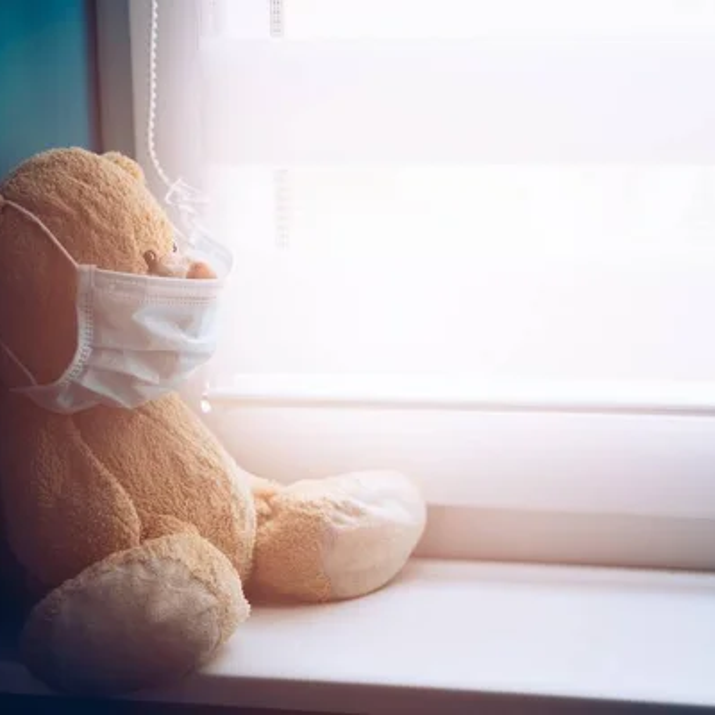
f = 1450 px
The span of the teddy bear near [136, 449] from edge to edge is 25.9 cm.
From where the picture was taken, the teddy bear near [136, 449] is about 97.4 cm away.
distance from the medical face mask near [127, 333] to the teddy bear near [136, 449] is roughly 8.7 cm
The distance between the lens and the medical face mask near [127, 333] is 93.5 cm.
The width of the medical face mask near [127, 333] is 15.4 cm.
